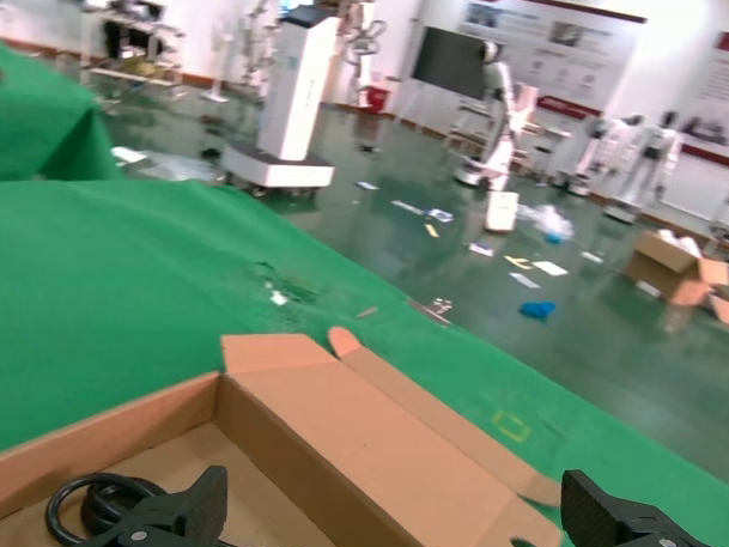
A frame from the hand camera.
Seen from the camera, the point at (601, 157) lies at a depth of 600 centimeters.
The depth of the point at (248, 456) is 39 centimeters.
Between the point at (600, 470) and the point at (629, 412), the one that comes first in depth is the point at (600, 470).
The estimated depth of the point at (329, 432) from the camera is 38 centimeters.
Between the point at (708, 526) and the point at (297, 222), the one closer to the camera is the point at (708, 526).
